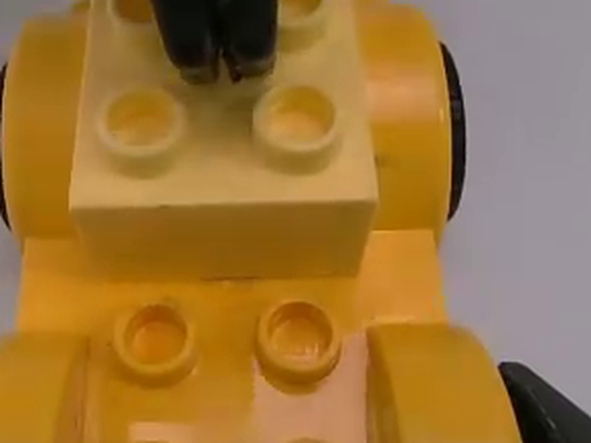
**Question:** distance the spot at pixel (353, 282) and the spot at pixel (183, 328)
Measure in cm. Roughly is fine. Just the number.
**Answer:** 2

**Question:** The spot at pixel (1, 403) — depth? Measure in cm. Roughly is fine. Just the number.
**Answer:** 8

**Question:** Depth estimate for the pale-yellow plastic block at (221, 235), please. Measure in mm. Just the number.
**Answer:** 89

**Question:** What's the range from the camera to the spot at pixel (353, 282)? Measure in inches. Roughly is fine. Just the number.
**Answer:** 4

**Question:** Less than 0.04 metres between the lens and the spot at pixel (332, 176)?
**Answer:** no

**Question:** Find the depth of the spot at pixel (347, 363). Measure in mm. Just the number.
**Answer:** 95

